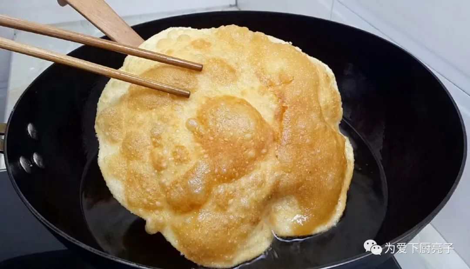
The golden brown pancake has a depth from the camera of 36.5 cm.
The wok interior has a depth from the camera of 47.4 cm.
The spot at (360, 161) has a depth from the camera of 45.2 cm.
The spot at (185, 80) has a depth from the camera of 38.1 cm.
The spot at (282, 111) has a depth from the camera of 38.4 cm.
